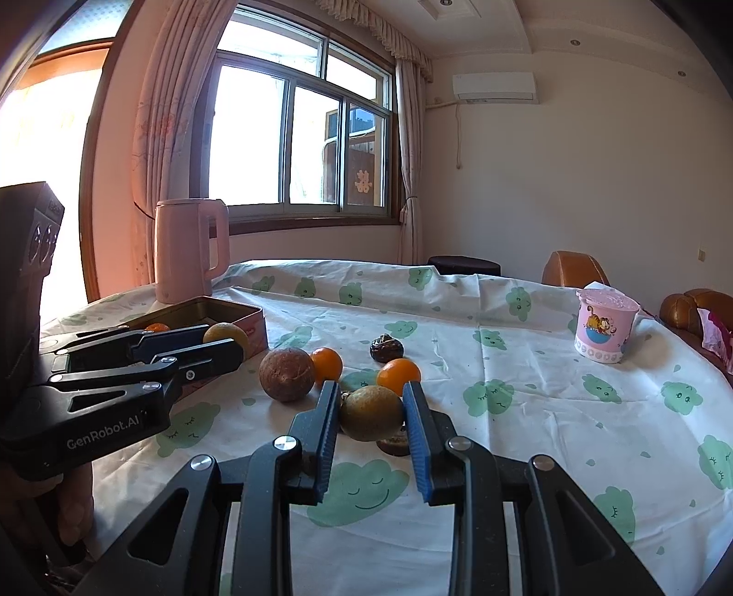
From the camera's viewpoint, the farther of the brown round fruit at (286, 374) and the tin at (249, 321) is the tin.
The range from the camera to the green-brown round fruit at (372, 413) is 10.4 centimeters.
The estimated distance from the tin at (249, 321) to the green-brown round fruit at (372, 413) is 23.5 centimeters.
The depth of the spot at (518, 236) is 217.6 centimeters.
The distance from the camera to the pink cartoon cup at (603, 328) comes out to 27.1 centimeters.
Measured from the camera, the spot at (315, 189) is 182.0 centimeters away.
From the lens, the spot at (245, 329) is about 29.1 centimeters away.
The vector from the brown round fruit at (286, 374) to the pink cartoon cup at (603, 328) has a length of 37.8 centimeters.
